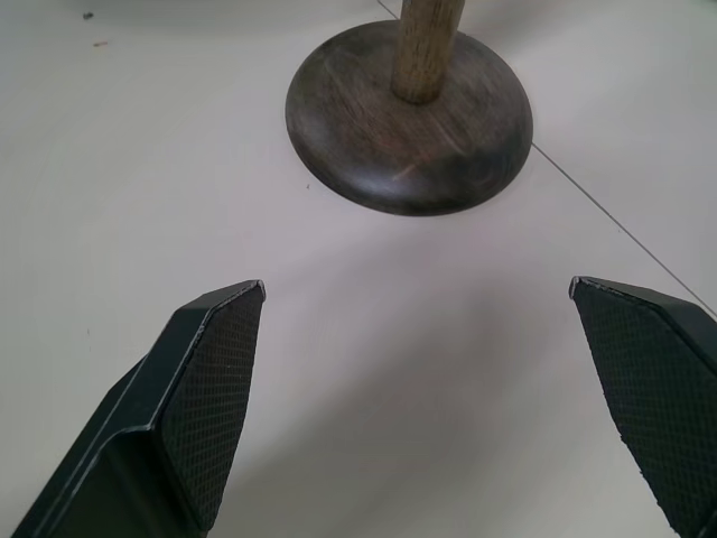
Work out how far the surface at (x=485, y=121) is from the camera's viewpoint. Use m. Number only.
0.249
what depth is the surface at (x=670, y=471) at
Use m. Number only.
0.070
For this image, determine the depth of the surface at (x=382, y=123). Use m. Number only.
0.245
Which is further into the scene, the surface at (x=197, y=332) or the surface at (x=385, y=204)?
surface at (x=385, y=204)
